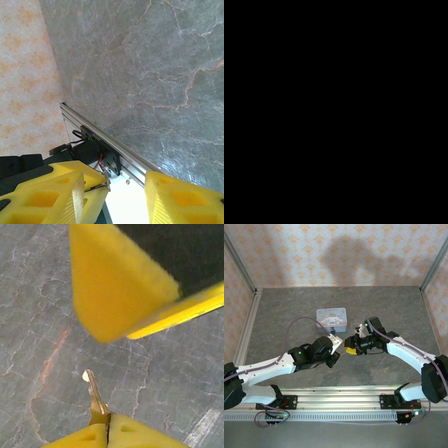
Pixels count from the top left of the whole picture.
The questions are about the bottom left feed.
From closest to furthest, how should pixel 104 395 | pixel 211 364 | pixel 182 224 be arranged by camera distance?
1. pixel 182 224
2. pixel 104 395
3. pixel 211 364

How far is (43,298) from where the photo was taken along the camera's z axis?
24.5 centimetres

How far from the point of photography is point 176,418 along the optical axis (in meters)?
0.232

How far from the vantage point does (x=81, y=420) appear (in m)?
0.218

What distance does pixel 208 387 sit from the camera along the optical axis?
0.809 feet

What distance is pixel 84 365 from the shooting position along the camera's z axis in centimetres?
23.2

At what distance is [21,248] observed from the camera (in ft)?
0.844

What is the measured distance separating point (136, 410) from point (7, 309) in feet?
0.485

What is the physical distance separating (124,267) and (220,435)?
0.230 m

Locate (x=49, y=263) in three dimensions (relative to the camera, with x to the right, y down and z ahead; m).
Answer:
(-0.063, -0.073, 0.257)

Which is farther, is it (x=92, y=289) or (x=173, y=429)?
(x=173, y=429)

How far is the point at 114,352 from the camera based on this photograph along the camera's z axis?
24.1cm

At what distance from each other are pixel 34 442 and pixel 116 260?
0.193m

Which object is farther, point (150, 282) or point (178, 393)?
point (178, 393)

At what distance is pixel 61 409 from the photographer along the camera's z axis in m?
0.217

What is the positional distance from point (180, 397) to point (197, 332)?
69mm

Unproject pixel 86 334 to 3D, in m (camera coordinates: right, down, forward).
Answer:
(-0.024, -0.001, 0.241)

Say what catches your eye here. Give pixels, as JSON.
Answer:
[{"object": "key", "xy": [94, 396]}]
